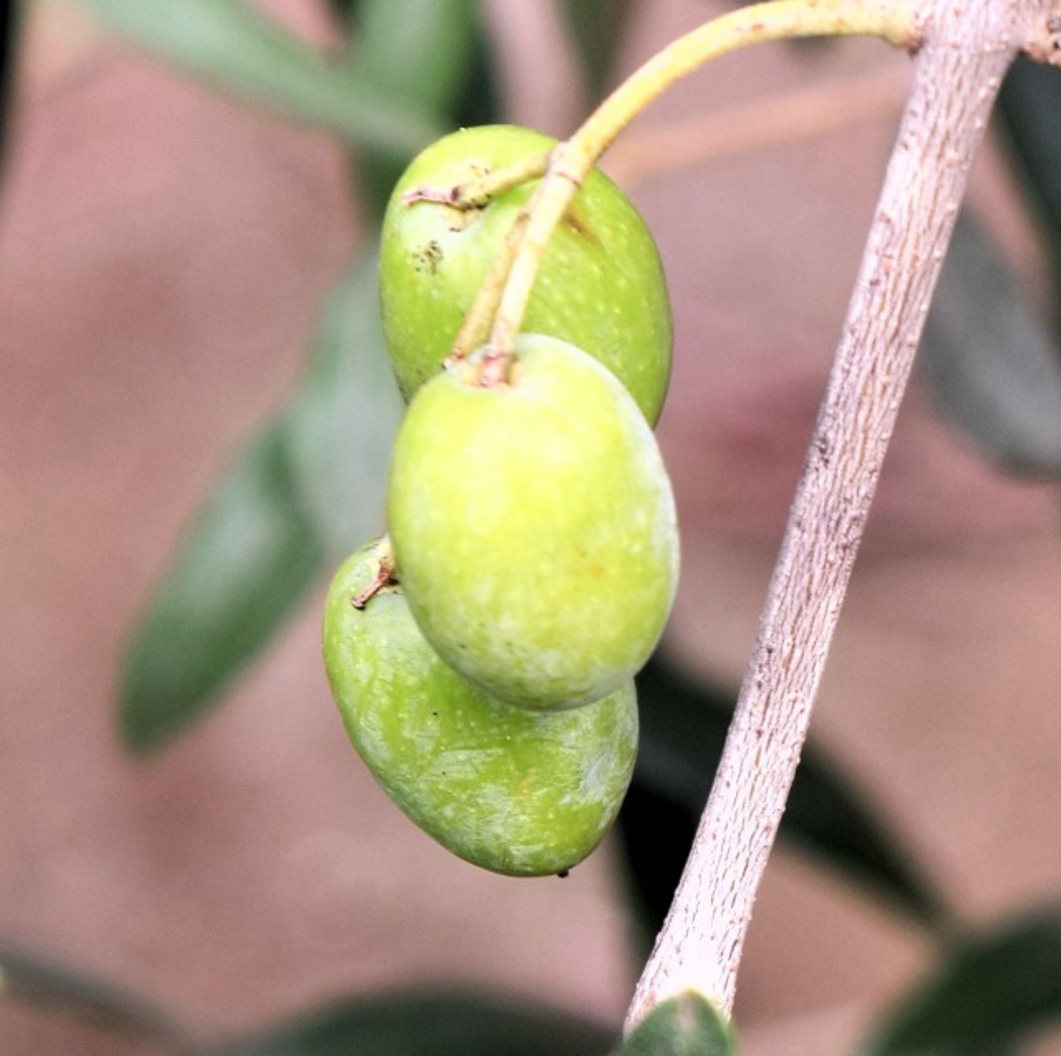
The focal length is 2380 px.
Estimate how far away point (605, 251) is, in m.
0.152
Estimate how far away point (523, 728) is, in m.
0.152
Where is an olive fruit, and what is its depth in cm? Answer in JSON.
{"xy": [532, 526], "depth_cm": 13.3}
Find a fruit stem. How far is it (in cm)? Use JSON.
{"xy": [380, 574], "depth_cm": 15.1}
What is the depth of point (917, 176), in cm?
15.1
